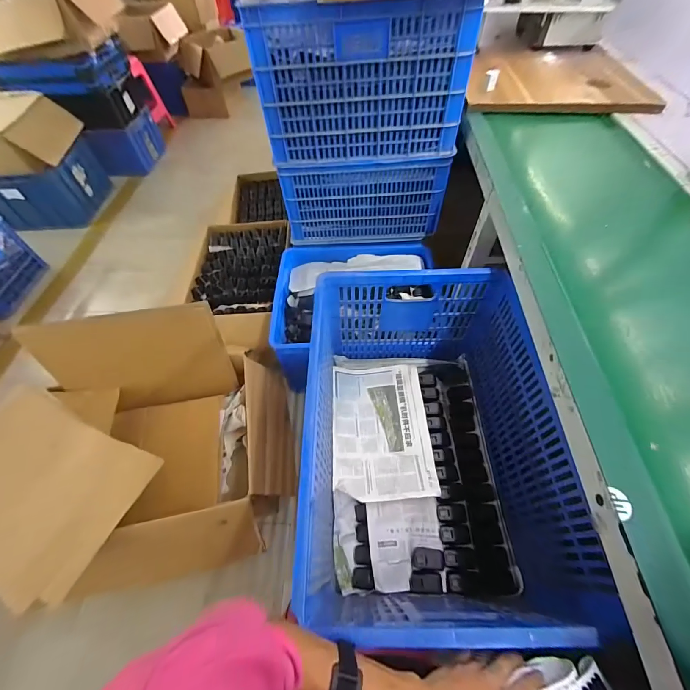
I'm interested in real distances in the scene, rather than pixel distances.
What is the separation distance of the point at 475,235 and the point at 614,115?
0.65 metres

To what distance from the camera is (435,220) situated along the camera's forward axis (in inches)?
46.72

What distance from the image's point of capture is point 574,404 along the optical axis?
47.9 centimetres

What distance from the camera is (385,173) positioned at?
1.07 metres

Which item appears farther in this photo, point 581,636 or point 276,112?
point 276,112

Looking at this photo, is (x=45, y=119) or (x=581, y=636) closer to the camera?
(x=581, y=636)

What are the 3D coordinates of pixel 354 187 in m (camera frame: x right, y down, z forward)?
(0.035, -0.553, 1.123)

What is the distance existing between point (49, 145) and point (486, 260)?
6.989 feet

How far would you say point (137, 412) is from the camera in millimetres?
1022

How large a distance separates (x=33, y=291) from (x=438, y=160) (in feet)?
6.47

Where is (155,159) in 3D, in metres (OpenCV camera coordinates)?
(-1.307, -1.281, 2.204)

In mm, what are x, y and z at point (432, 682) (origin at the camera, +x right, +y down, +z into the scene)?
(101, 388, 367)

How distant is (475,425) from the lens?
2.948 feet

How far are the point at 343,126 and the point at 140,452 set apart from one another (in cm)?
108.4

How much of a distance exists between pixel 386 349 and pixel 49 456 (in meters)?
0.95

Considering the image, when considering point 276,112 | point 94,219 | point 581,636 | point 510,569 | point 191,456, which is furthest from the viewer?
point 94,219

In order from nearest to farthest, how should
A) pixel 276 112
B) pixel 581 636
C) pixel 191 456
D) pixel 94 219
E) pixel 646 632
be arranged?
pixel 646 632 < pixel 581 636 < pixel 276 112 < pixel 191 456 < pixel 94 219

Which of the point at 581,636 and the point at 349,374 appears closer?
the point at 581,636

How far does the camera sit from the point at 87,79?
169.4 cm

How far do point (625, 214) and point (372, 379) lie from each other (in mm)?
880

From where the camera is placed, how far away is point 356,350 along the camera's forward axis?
3.295 feet

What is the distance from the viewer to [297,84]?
859 mm

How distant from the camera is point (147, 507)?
1.00 m
